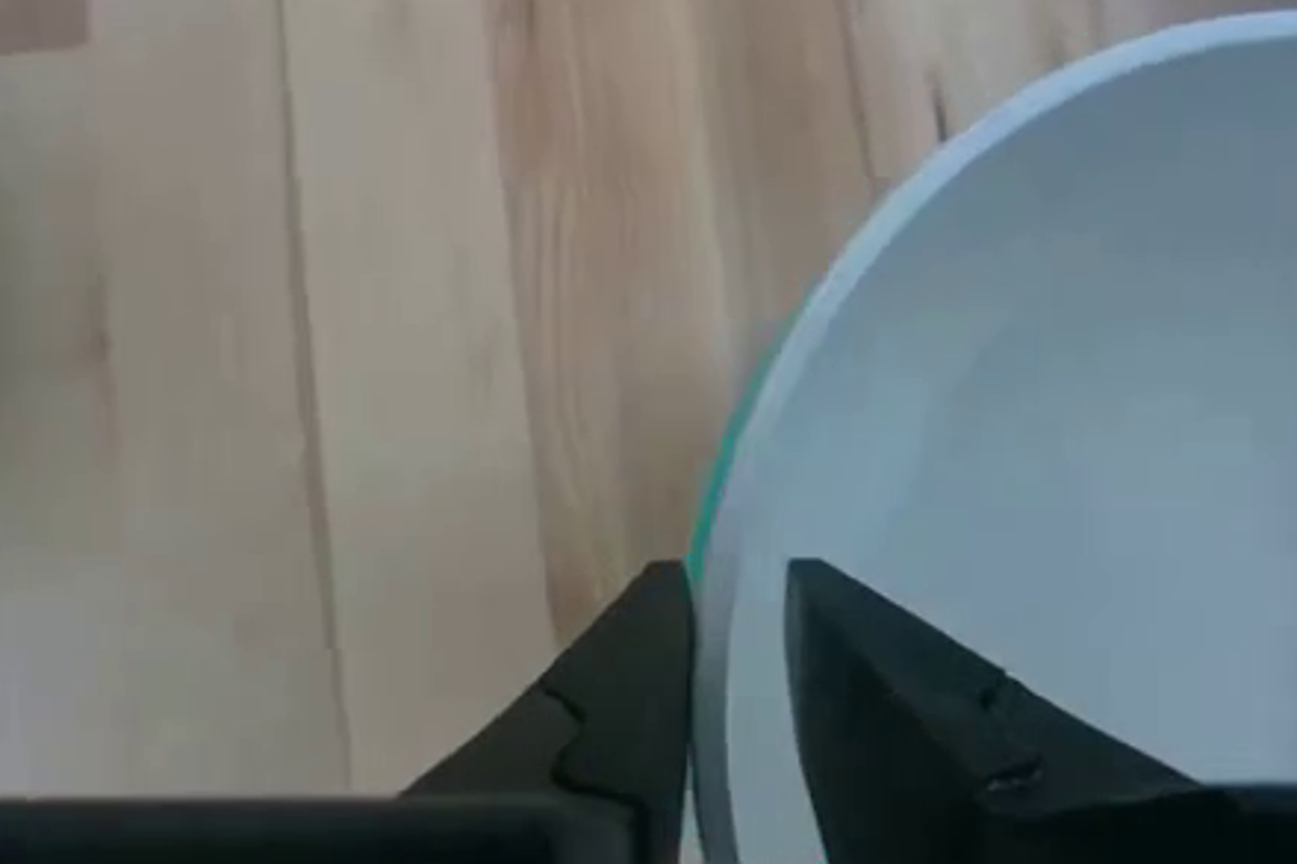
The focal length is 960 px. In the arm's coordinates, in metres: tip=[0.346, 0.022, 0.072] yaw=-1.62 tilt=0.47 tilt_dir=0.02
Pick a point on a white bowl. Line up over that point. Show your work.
White bowl: at (1165, 414)
Where the gripper would land: (710, 566)
Gap right in the image ≈ 0.065 m
Gap up in the image ≈ 0.024 m
Image right, in the arm's axes = (cos(yaw), sin(yaw)) = (cos(-1.62), sin(-1.62)) = (-0.049, -0.999)
Image up, in the arm's axes = (-sin(yaw), cos(yaw)) = (0.999, -0.049)
Move = gap right × image right + gap up × image up = 0.065 × (-0.049, -0.999) + 0.024 × (0.999, -0.049) = (0.021, -0.066) m
Goal = tip + move = (0.346, 0.022) + (0.021, -0.066) = (0.367, -0.044) m
Length of the move = √(0.021² + (-0.066)²) = 0.069 m
Lined up before moving (within 0.02 m)? 0.069 ≥ 0.02, so no
